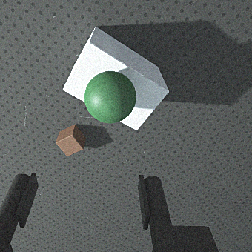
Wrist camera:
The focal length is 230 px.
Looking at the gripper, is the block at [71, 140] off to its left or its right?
Hmm, left.
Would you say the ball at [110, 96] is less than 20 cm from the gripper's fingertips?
Yes
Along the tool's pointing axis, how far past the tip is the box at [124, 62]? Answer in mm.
Roughly 115 mm.
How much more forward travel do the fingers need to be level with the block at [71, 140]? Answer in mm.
Approximately 159 mm.
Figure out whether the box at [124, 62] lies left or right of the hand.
Right for the box at [124, 62].
